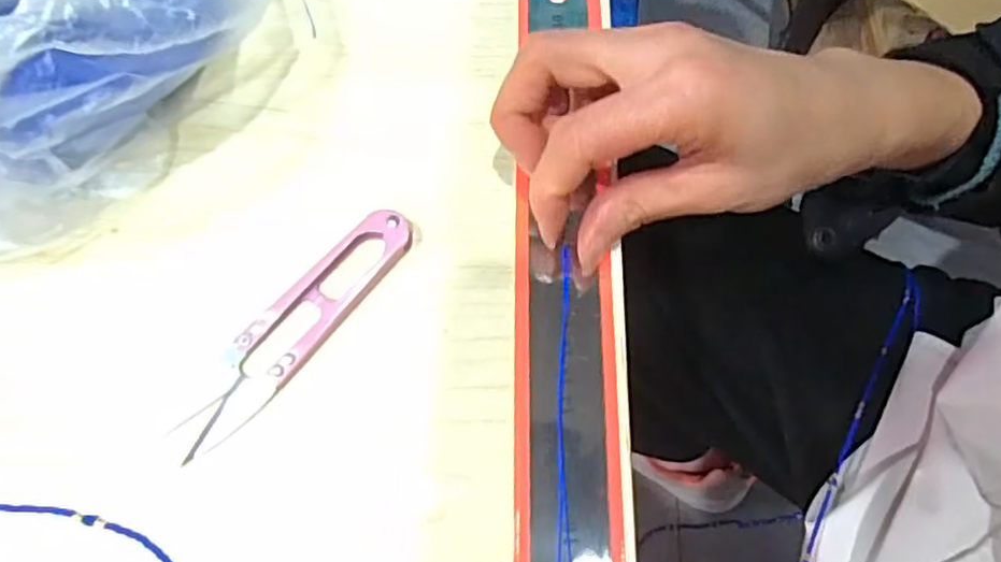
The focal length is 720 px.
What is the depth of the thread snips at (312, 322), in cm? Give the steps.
Edges: (407, 216), (181, 461)
True span ≈ 11.3 cm
Span in the image = √((407 − 181)² + (461 − 216)²) = 333 px
Distance from the camera = focal length × true span ÷ span in the image = 720 × 11.3 ÷ 333 = 24.4 cm
